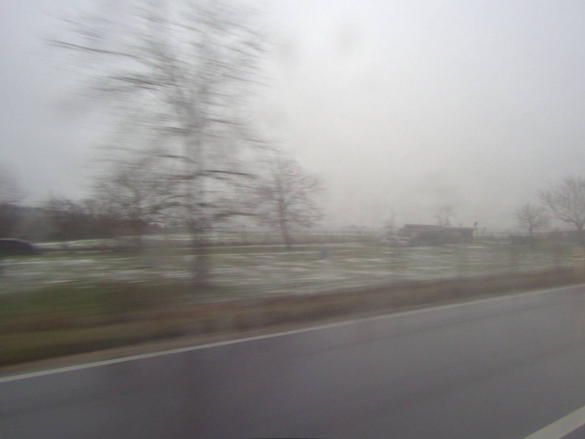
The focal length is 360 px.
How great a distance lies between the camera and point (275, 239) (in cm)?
5262

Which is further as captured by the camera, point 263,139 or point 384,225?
point 384,225

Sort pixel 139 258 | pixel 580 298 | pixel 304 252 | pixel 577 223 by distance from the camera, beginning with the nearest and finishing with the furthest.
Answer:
pixel 139 258
pixel 580 298
pixel 304 252
pixel 577 223

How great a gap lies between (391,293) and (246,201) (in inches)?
259

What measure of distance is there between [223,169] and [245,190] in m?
1.47

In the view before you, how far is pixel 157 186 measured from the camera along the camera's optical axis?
1408 cm

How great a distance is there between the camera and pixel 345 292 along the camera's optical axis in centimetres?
1140

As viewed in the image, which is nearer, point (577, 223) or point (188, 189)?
point (188, 189)

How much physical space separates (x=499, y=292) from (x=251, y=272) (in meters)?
12.0

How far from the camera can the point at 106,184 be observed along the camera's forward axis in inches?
557

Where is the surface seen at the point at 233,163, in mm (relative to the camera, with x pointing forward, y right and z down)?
(15053, -2496, -2261)

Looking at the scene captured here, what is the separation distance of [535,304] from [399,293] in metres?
3.70

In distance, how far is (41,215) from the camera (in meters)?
10.6

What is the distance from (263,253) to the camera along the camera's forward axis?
101 feet

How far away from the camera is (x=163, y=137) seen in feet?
39.8

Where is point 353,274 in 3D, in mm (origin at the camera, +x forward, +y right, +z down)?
(17461, 2931, 2569)

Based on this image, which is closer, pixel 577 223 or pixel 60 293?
pixel 60 293

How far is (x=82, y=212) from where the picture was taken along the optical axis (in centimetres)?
1122

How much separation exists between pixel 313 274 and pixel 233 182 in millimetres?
5810

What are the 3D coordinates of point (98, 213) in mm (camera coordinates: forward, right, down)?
(11825, -6412, -185)

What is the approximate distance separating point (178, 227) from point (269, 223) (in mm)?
5120

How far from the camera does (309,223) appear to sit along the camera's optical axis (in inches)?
522

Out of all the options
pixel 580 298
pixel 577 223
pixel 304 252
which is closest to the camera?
pixel 580 298
